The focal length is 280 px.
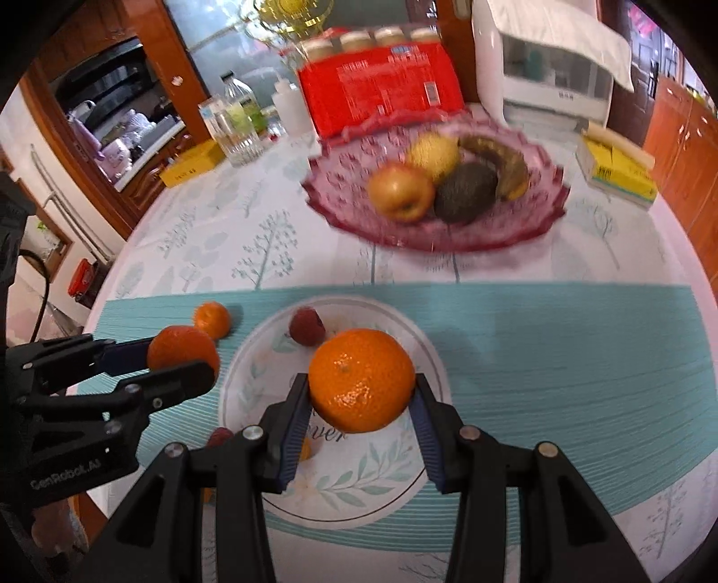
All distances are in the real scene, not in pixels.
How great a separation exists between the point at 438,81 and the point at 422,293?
1.363 feet

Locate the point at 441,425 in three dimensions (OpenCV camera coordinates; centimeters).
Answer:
(2.7, 3.9, 8.3)

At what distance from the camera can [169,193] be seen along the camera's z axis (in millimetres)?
527

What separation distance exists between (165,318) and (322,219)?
249mm

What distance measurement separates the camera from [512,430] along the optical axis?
0.559 feet

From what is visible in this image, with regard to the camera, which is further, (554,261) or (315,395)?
(554,261)

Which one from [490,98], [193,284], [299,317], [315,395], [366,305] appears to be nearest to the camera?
[315,395]

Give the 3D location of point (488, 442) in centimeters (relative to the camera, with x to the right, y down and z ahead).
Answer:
(4.0, 4.1, 7.1)

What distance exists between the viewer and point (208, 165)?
0.505 metres

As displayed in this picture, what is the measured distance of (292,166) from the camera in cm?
41.6

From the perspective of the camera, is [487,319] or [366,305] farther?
[366,305]

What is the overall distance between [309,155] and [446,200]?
11.80 inches

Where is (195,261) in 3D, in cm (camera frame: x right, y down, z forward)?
(-23.9, -6.9, 34.4)

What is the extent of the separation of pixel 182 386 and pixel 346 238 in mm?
233

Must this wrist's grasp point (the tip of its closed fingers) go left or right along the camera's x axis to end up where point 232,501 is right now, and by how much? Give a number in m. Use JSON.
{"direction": "left", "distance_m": 0.032}

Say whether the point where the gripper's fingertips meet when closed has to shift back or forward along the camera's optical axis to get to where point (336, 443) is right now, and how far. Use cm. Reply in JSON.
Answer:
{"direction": "forward", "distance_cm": 6.5}

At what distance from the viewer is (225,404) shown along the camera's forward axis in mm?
227

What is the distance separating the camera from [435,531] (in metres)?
0.145

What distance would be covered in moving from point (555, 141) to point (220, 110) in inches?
28.83

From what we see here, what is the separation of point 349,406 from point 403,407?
0.88 inches

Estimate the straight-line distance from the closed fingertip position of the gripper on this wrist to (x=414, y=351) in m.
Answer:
0.101

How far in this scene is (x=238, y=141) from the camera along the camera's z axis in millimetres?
431

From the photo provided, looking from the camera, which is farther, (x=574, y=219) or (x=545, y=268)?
(x=574, y=219)

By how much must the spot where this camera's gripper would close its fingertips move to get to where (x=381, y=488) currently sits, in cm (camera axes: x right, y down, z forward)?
(1.5, 9.6, 4.2)

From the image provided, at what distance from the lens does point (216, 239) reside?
14.03 inches

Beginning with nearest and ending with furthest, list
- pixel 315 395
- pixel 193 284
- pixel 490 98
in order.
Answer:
pixel 315 395 < pixel 193 284 < pixel 490 98

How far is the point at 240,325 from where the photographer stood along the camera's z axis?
268mm
